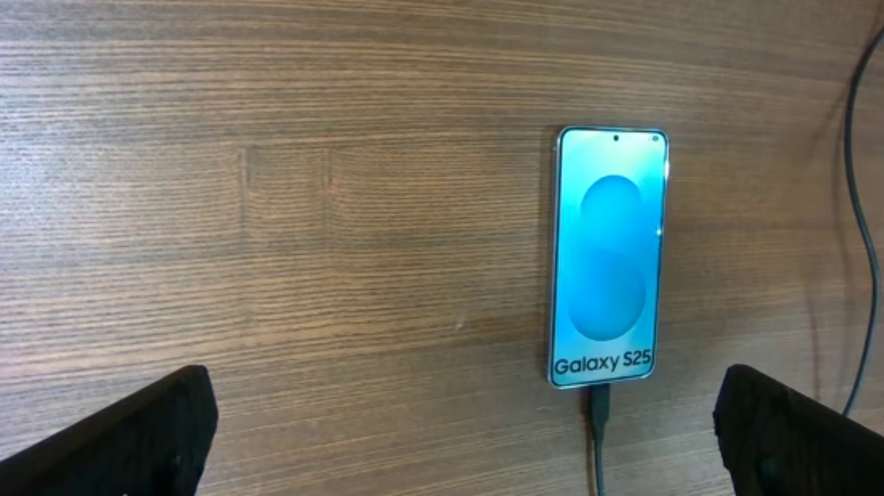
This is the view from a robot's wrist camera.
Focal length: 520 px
What's the horizontal offset of the phone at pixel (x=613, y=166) from the tool tip in this view?
A. left: 8.0 centimetres
B. right: 8.0 centimetres
B.
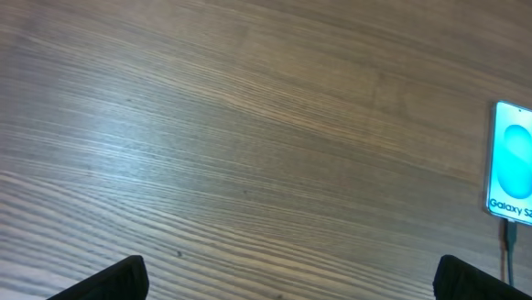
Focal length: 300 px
What's the horizontal offset of the phone from the tool tip in this view?
A. left: 26.7 centimetres
B. right: 26.7 centimetres
B.
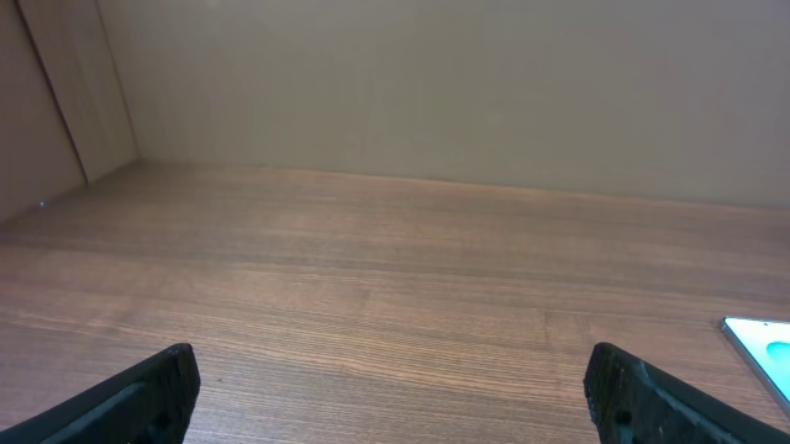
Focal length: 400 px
What's the horizontal offset of the phone from the tool tip in this view?
A. left: 31.1 centimetres
B. right: 31.1 centimetres
B.
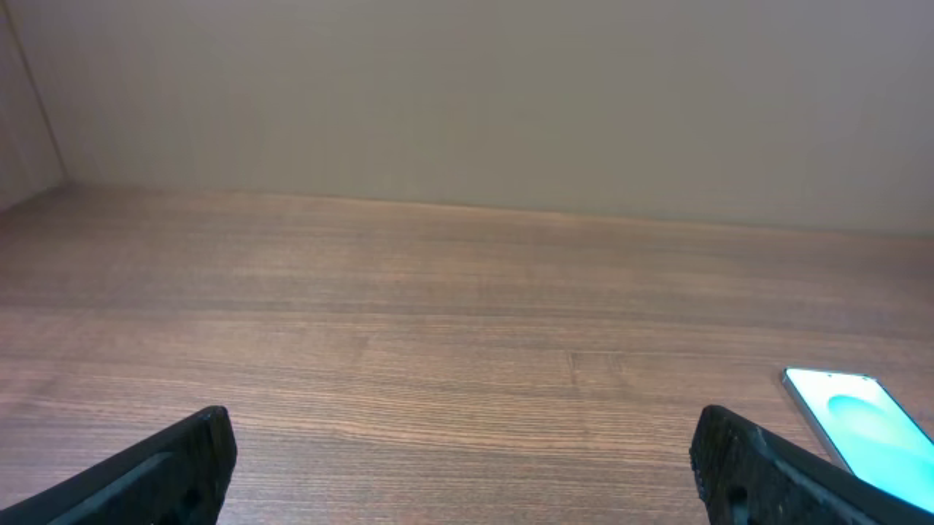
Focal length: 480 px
What's the horizontal offset of the phone from the tool tip in this view?
A. right: 27.8 centimetres
B. left: 27.8 centimetres
A.
